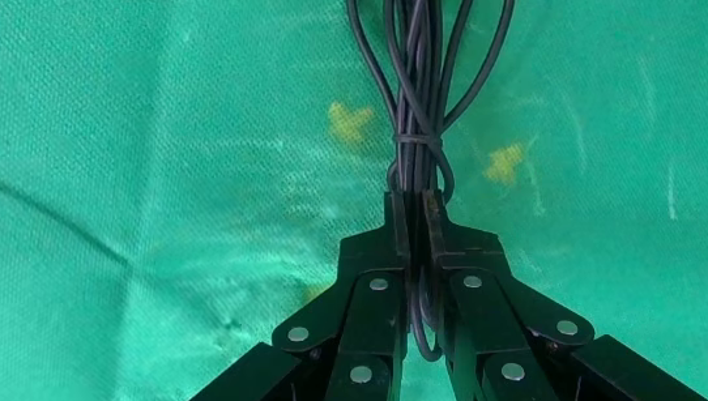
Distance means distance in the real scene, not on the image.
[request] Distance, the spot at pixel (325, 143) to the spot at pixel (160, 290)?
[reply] 2.7 inches.
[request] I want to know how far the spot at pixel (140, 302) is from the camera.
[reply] 7.1 inches.
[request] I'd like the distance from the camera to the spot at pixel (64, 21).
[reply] 6.2 inches.
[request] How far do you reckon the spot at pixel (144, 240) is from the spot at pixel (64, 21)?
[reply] 2.6 inches.
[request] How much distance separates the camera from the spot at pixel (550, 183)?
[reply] 8.0 inches.
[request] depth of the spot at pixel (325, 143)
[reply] 7.1 inches.
